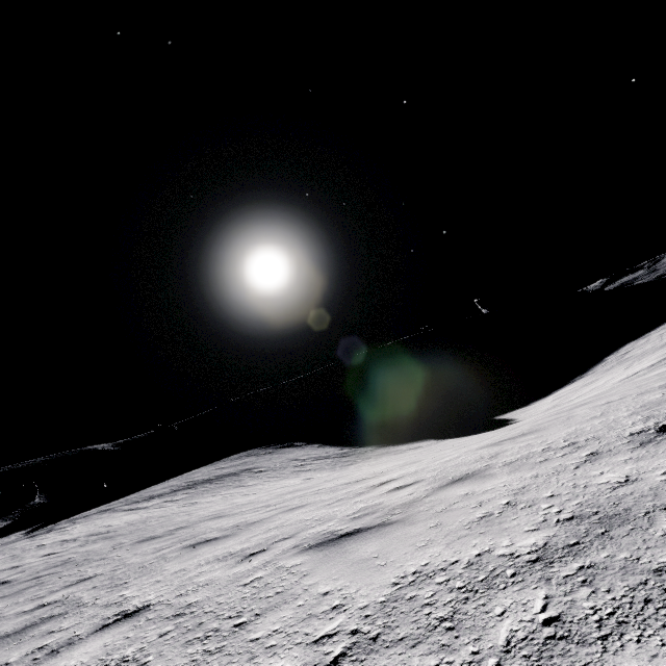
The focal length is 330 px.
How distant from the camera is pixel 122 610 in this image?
3600 mm

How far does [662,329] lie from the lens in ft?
104

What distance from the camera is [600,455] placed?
3.23 meters

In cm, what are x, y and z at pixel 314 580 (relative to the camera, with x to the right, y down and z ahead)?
(-14, 192, 259)

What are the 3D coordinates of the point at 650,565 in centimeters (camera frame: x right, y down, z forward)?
(140, 102, 146)

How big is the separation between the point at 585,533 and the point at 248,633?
7.02 feet

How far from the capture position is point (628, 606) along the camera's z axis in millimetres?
1287

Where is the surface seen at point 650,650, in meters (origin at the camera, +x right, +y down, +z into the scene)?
(1.03, 1.03, 1.08)

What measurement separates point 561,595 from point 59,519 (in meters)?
61.2

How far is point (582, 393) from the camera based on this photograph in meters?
21.1

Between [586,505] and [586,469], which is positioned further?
[586,469]

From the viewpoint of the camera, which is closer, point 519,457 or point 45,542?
point 519,457

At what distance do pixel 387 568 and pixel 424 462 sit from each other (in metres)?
6.33

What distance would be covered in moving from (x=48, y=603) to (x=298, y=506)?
4246 mm

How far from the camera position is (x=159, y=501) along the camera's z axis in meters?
21.6

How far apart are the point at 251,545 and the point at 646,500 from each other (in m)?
4.48

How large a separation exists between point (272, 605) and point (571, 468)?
9.37 ft

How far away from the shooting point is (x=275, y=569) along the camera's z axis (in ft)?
10.4

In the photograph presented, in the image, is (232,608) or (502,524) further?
(232,608)

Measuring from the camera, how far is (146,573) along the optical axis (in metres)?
5.18

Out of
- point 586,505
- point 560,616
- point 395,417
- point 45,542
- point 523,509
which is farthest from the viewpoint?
point 395,417

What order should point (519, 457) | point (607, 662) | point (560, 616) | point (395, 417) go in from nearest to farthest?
point (607, 662) < point (560, 616) < point (519, 457) < point (395, 417)

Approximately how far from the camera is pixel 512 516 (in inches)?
97.5
